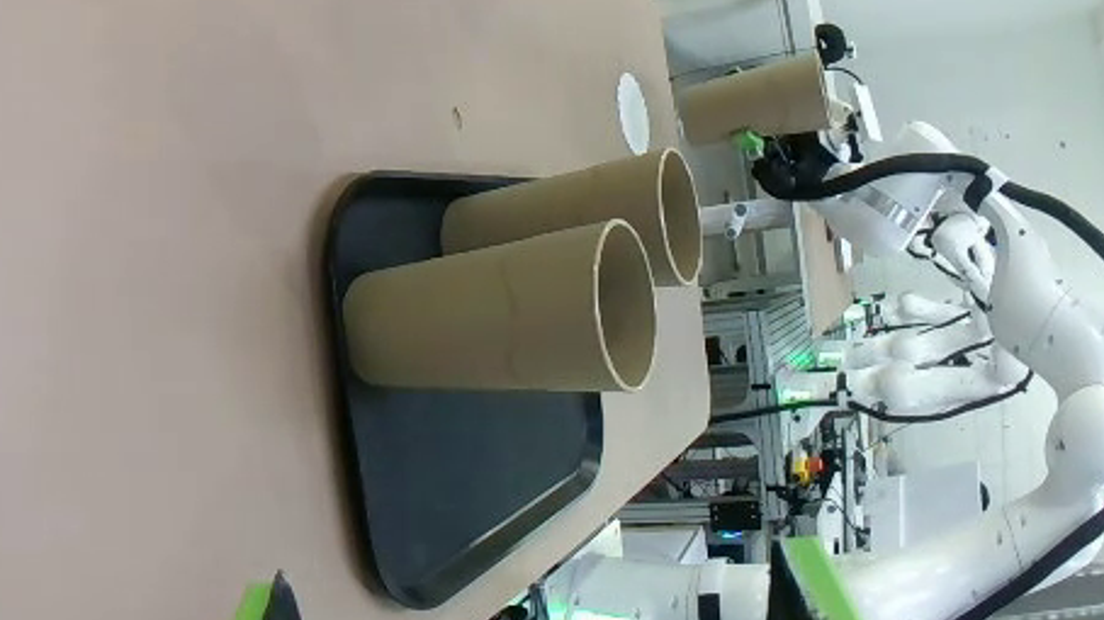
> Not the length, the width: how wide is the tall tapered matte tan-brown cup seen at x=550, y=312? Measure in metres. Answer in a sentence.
The true width of the tall tapered matte tan-brown cup seen at x=550, y=312 is 0.071 metres.
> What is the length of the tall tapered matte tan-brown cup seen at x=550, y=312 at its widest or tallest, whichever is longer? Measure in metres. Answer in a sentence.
Along its longest axis, the tall tapered matte tan-brown cup seen at x=550, y=312 measures 0.169 metres.
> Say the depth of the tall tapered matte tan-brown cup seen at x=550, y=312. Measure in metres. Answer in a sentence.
From the viewpoint of this photo, the tall tapered matte tan-brown cup seen at x=550, y=312 is 0.410 metres away.
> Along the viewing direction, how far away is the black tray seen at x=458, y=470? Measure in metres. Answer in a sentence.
The distance from the camera to the black tray seen at x=458, y=470 comes out to 0.570 metres.
